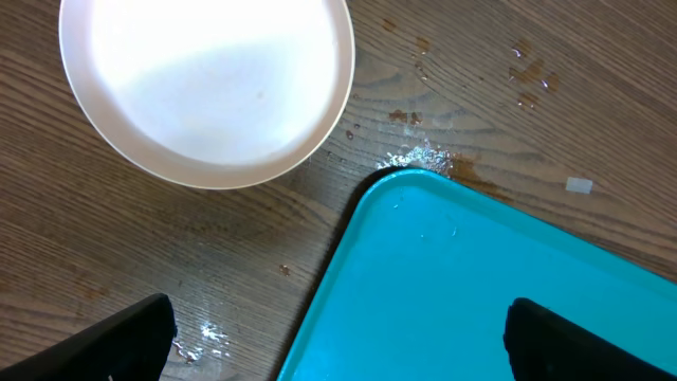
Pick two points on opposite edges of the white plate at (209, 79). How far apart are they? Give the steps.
True size: about 17.9 cm
Edges: (74, 94), (348, 94)
Size in pixels = 348 - 74 = 274 px
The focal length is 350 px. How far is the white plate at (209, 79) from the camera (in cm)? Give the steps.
Depth = focal length * true size / size in pixels = 350 * 17.9 / 274 = 22.9 cm
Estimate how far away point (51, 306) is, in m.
0.26
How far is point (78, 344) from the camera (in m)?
0.07
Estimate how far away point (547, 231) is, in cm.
30.2
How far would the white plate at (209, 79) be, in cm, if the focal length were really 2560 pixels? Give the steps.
Depth = focal length * true size / size in pixels = 2560 * 17.9 / 274 = 167.2 cm
